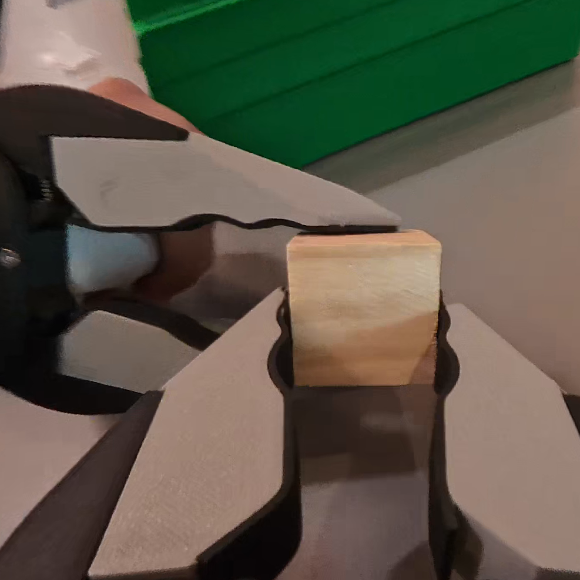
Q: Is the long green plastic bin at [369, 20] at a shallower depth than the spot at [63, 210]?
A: No.
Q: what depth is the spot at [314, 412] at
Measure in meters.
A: 0.199 m.
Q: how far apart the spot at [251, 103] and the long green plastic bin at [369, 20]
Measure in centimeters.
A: 7.7 cm.
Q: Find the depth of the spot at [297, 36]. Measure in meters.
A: 0.262 m.
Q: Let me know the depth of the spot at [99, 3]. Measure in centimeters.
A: 69.4 cm.
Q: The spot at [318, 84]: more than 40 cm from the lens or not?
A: No.
